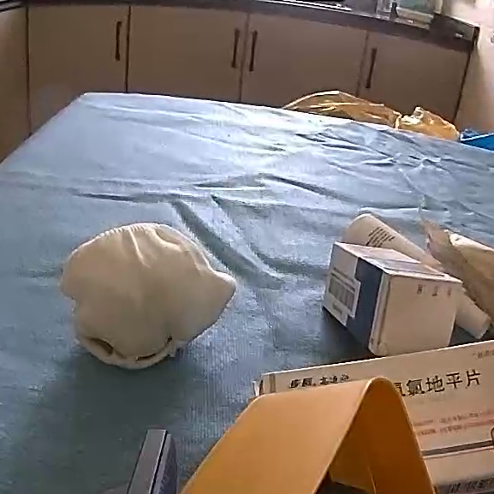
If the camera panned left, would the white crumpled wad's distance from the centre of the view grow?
No

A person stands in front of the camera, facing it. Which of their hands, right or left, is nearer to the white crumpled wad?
Right

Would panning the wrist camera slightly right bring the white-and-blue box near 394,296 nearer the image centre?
Yes

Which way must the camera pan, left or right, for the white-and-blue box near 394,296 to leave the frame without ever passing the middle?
Left

